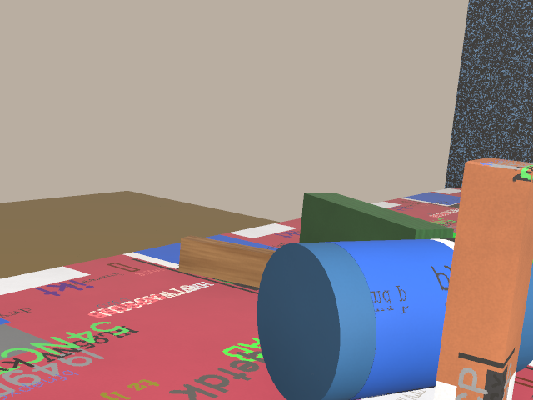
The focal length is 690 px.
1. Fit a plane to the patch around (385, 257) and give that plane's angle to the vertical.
67°
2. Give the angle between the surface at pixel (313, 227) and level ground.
90°
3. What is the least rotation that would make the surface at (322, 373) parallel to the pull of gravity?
0°
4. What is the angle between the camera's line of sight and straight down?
81°
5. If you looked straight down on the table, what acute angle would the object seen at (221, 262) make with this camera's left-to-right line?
23°
